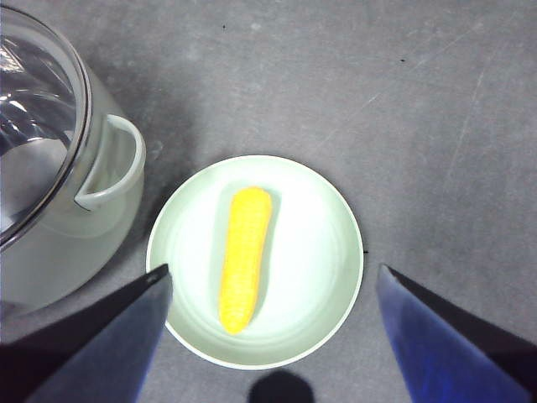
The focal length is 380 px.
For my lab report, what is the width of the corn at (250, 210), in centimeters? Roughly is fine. ~3 centimeters
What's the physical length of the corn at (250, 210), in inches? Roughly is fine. ~5 inches
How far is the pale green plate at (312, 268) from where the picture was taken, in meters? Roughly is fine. ~0.37 meters
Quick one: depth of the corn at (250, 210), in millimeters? ~355 millimeters
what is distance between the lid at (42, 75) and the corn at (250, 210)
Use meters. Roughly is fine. ~0.24 meters
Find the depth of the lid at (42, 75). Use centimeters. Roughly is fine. ~36 centimeters
